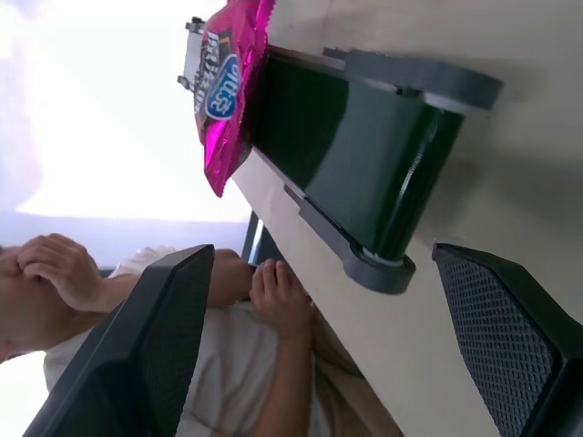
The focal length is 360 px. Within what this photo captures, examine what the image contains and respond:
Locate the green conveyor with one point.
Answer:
[365, 156]

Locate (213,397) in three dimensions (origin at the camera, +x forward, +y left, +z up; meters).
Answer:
(0.637, 0.139, -0.314)

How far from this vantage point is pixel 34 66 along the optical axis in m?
0.792

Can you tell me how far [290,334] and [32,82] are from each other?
81.0cm

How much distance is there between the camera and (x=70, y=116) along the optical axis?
0.864 metres

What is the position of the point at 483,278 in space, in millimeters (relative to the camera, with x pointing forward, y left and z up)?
(79, -43, -12)

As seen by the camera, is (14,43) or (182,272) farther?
(14,43)

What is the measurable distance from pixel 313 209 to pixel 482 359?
131 mm

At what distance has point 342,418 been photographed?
0.628 metres

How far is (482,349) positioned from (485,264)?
0.062 feet

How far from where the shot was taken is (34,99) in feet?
2.696

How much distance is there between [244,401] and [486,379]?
656 mm

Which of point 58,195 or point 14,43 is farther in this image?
point 58,195

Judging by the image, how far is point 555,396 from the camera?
0.059 metres

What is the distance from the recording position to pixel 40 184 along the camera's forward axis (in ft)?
2.997

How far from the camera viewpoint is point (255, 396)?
0.658 metres

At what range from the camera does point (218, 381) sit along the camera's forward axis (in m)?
0.645

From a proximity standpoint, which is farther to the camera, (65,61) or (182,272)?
(65,61)
